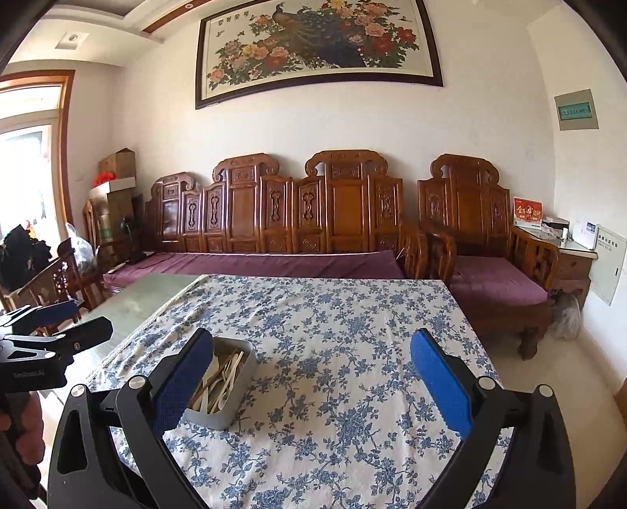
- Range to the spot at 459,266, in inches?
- Approx. 44.6 in.
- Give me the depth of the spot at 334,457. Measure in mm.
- Approx. 280 mm.
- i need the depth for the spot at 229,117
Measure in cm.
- Approx. 152.4 cm.
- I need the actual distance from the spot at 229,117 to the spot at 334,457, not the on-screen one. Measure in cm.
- Approx. 193.9 cm.
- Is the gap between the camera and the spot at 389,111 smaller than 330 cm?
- Yes.
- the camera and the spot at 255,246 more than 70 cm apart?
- Yes.
